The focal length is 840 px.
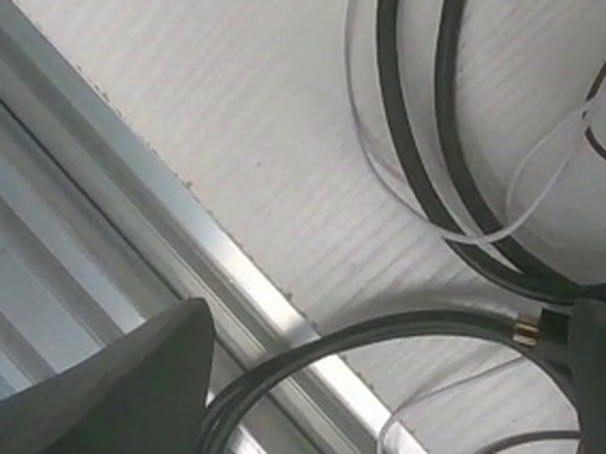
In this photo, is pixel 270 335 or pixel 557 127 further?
pixel 270 335

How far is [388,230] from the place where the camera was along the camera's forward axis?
23.8cm

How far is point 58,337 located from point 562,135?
170mm

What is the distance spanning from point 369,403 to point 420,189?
69mm

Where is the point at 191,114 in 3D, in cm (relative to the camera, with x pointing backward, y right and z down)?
(-25.2, -3.2, -3.3)

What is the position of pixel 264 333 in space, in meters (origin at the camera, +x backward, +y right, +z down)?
(-0.257, -0.011, 0.032)

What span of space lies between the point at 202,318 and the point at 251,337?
107 millimetres

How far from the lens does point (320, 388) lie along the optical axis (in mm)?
255

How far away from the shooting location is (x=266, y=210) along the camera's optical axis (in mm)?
250

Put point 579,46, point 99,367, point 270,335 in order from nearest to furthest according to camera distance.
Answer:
point 99,367
point 579,46
point 270,335

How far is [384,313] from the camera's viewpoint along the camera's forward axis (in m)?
0.243

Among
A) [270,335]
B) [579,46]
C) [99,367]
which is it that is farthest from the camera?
[270,335]

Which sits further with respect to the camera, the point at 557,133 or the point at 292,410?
the point at 292,410

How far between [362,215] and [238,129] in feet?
0.146

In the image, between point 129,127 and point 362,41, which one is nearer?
point 362,41

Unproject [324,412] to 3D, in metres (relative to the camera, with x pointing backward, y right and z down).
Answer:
(-0.256, 0.007, 0.057)

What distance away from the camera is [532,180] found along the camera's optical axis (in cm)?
22.2

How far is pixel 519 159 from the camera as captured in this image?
22.2 cm

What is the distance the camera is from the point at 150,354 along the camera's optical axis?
0.120 m

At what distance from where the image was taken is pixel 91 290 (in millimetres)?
272

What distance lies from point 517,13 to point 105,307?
154mm

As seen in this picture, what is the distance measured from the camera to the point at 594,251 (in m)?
0.220

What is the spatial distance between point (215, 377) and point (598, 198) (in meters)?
0.128
